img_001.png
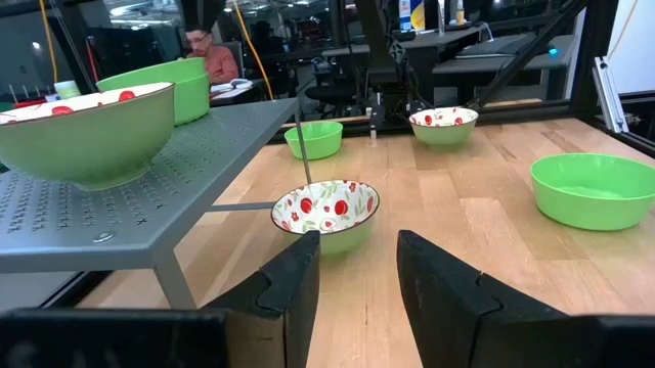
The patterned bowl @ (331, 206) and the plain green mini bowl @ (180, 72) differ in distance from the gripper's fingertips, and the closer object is the patterned bowl.
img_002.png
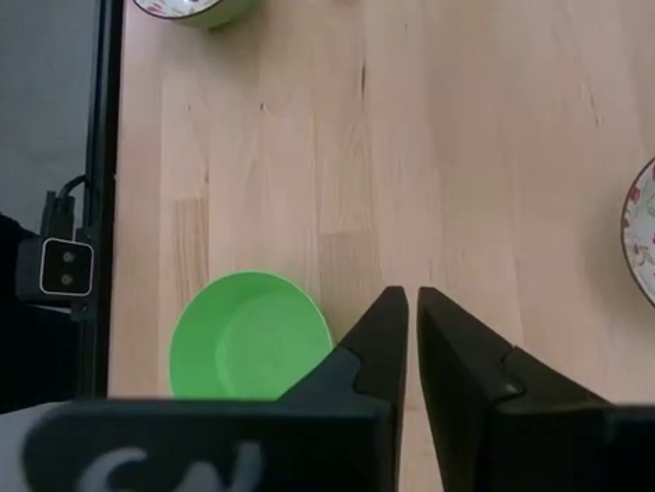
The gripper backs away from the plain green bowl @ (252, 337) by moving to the right.
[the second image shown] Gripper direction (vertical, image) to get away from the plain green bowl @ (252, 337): up.
